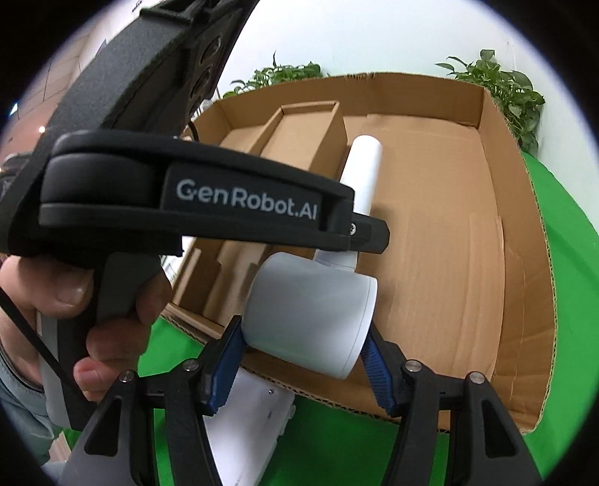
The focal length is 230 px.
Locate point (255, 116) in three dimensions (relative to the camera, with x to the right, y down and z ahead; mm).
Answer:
(-78, -245, 350)

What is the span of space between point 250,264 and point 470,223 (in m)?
0.194

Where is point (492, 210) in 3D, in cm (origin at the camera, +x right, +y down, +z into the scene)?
(18.1, -4.2, 15.8)

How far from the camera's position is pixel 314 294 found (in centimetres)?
10.6

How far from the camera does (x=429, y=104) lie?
0.222 m

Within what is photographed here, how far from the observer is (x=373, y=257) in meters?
0.179

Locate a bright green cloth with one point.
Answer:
(572,283)

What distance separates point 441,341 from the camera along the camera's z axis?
0.132 meters

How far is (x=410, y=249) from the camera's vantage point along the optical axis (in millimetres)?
173

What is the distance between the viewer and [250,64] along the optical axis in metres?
0.890

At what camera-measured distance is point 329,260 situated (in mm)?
123

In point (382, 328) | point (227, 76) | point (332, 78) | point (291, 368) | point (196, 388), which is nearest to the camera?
point (196, 388)

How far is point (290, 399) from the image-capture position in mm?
126

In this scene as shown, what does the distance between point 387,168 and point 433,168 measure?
52 millimetres

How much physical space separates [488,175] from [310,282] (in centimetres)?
22.8

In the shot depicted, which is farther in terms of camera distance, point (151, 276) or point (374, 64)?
point (374, 64)

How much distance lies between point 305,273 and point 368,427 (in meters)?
0.117

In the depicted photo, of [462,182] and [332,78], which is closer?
[462,182]
